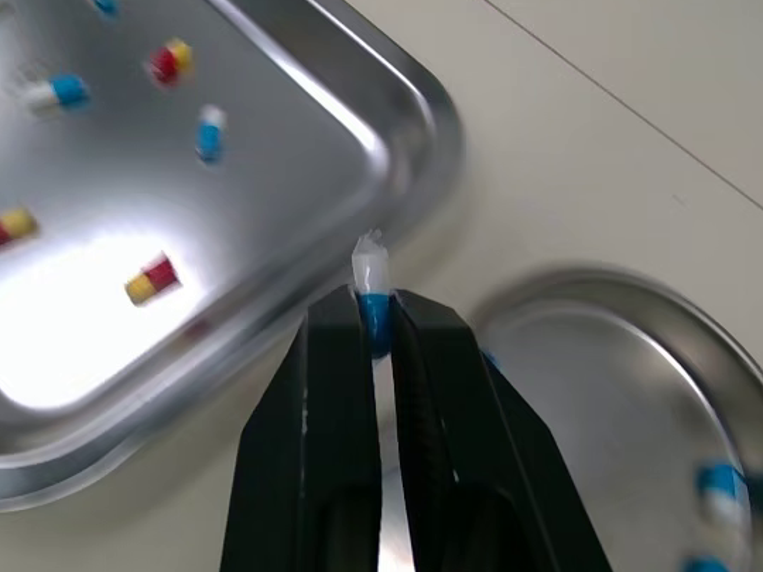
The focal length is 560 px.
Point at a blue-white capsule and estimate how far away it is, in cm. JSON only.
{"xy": [62, 91], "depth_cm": 22.3}
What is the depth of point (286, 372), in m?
0.073
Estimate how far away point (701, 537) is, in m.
0.172
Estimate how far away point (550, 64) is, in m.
0.264
